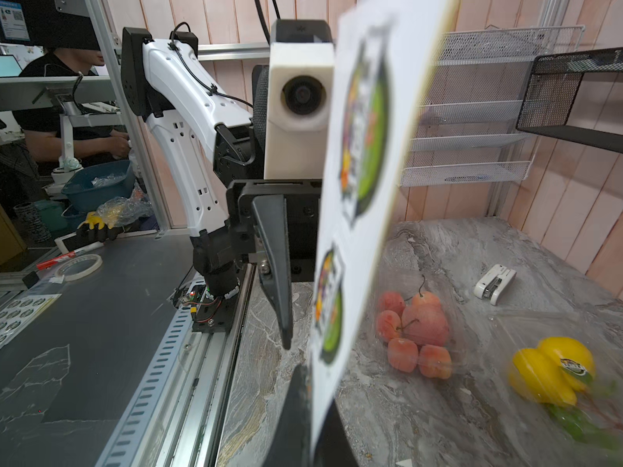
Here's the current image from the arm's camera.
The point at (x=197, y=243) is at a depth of 18.5 inches.
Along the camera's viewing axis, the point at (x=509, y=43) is 22.0 inches out.
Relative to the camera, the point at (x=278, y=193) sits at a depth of 6.3 inches.
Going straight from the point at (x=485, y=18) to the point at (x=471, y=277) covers 22.8 inches.
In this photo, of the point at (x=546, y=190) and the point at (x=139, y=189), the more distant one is the point at (x=139, y=189).
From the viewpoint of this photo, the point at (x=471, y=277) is 22.4 inches away.
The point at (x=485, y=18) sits 24.6 inches from the camera.
